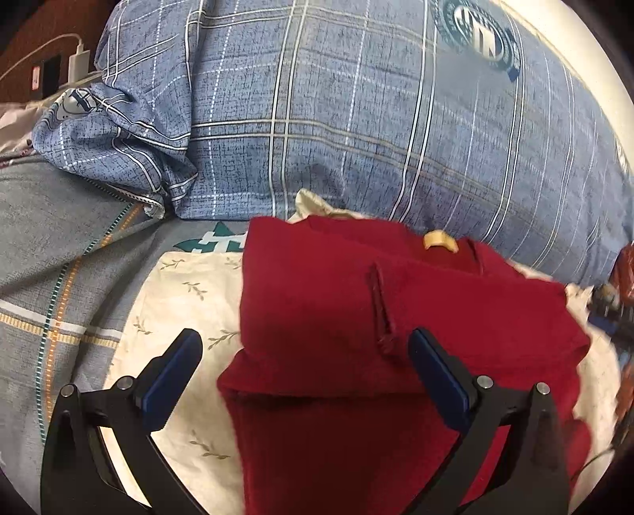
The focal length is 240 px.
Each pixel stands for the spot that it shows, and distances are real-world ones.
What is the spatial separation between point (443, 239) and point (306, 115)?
204 millimetres

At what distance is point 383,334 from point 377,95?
0.23 metres

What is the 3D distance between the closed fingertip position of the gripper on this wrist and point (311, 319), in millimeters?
14

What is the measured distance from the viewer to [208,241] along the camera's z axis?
0.799 ft

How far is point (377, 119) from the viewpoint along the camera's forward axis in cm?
21.3

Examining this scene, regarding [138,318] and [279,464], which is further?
[138,318]

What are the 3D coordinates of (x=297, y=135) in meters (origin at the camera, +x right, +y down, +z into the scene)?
(-0.008, -0.123, 0.221)

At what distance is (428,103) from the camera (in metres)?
0.20

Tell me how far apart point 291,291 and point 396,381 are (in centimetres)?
8.7

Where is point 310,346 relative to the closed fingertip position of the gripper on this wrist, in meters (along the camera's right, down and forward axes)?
(0.003, 0.014, 0.000)

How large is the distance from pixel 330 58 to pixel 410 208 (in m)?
0.19

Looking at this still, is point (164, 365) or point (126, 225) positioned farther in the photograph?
point (126, 225)

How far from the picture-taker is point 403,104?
0.20 meters

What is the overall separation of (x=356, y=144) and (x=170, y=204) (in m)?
0.22

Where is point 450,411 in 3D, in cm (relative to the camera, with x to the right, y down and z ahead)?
(5.0, 5.2, 6.1)

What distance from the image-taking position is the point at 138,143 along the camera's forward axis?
0.628 feet

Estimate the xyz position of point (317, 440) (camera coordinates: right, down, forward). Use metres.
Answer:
(0.006, 0.093, 0.100)

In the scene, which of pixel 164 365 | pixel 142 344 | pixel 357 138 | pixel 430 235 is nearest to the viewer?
pixel 164 365

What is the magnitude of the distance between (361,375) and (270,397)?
0.167ft

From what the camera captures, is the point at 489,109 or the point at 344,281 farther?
the point at 489,109

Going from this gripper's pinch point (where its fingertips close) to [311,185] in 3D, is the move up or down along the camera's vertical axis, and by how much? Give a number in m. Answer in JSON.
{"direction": "up", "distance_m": 0.112}

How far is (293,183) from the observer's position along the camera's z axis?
0.25 m

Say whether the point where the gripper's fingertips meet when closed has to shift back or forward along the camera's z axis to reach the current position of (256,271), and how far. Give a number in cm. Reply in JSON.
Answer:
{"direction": "forward", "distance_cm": 4.0}

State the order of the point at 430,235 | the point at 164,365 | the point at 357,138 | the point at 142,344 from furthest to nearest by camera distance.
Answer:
the point at 430,235 > the point at 357,138 > the point at 142,344 > the point at 164,365

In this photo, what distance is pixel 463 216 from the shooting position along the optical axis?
252 millimetres

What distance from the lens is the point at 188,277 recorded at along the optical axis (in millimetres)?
191

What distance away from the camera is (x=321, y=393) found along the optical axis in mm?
114
